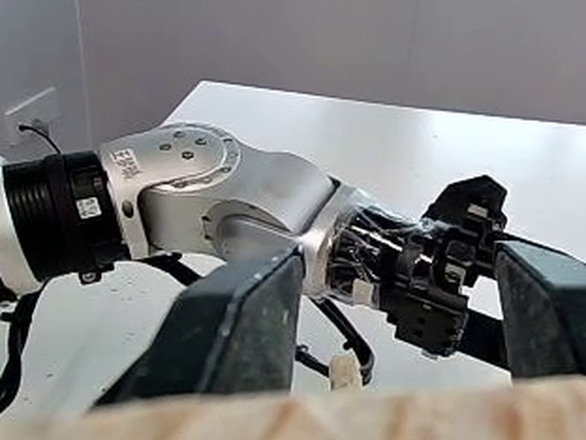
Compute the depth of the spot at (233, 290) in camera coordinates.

~0.083 meters

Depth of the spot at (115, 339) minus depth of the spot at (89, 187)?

~0.108 meters

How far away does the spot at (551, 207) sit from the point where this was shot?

~0.583 meters

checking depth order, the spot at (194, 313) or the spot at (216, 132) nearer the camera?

The spot at (194, 313)

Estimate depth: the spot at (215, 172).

~0.280 meters

